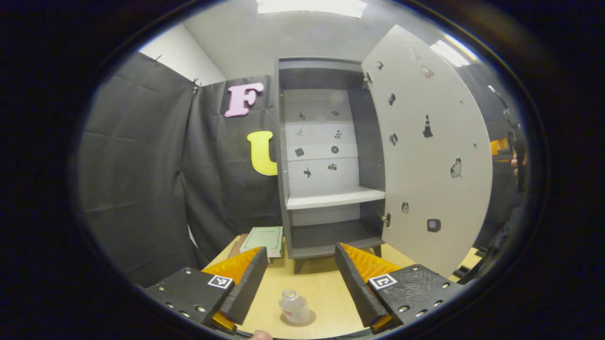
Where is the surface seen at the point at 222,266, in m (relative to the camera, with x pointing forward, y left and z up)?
(0.088, 0.065, -0.089)

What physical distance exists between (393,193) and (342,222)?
1.241ft

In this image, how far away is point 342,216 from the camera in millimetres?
746

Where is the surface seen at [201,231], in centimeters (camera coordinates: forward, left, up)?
(83.7, 72.3, -48.6)

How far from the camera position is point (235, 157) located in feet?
3.035

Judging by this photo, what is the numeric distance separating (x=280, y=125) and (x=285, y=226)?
39.4 centimetres

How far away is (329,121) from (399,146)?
1.562 feet

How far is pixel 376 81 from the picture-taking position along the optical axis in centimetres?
41.5

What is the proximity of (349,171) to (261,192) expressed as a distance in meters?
0.546

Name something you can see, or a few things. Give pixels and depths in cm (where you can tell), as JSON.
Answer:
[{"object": "cabinet", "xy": [325, 155], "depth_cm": 76.7}, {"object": "pale wood-grain table", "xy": [325, 287]}]

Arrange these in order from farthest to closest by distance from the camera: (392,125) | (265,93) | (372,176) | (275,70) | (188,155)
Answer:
(265,93) → (188,155) → (372,176) → (275,70) → (392,125)

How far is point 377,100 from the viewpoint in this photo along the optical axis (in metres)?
0.454

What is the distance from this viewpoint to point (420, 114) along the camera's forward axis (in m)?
0.262

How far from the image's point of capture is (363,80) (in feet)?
1.723

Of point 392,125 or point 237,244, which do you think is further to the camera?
point 237,244

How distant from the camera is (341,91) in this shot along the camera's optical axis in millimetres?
777

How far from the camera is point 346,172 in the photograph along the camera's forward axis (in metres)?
0.770
